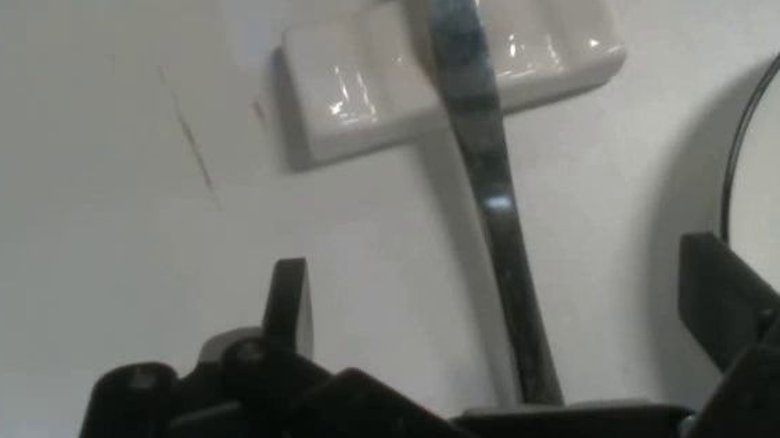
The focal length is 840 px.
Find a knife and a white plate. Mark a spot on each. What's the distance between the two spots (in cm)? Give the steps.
Knife: at (464, 65), depth ≈ 25.6 cm
White plate: at (750, 200), depth ≈ 25.6 cm
Difference across the image ≈ 9.5 cm
Depth difference = 25.6 - 25.6 = 0.0 cm
Total distance = √(difference across the image² + depth difference²) = √(9.5² + 0.0²) = 9.5 cm
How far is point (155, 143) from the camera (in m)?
0.28
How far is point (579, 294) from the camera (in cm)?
26.0
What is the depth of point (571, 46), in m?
0.26
